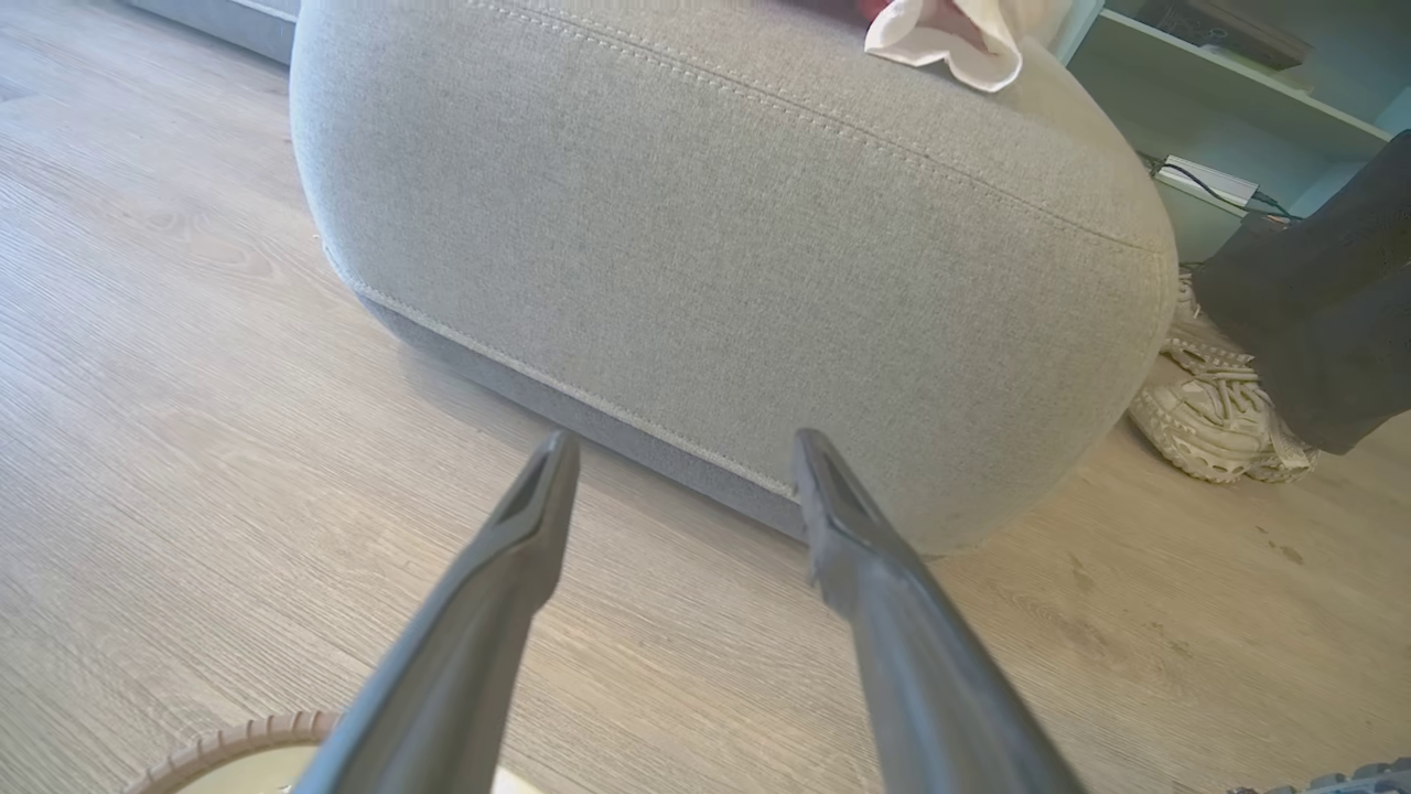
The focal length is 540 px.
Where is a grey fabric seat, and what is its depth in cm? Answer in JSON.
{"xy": [732, 238], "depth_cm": 29.1}
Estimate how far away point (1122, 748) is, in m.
0.42
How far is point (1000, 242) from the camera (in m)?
0.26
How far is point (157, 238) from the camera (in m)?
0.56
